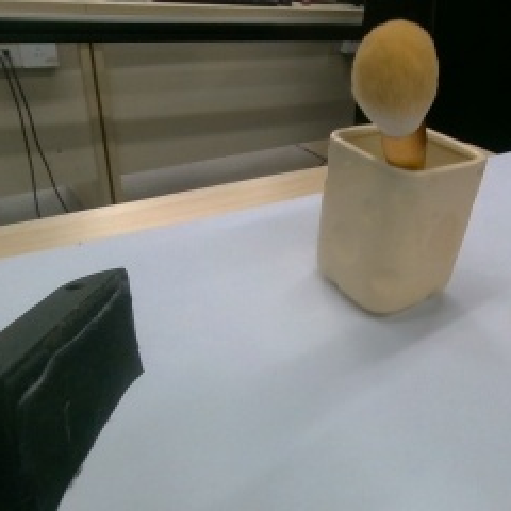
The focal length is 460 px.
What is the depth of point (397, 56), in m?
0.209
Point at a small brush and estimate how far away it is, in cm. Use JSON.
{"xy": [394, 64], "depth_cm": 20.9}
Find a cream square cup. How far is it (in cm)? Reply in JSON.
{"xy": [394, 209], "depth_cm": 27.0}
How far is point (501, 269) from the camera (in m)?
0.384
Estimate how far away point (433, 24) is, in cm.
116.7
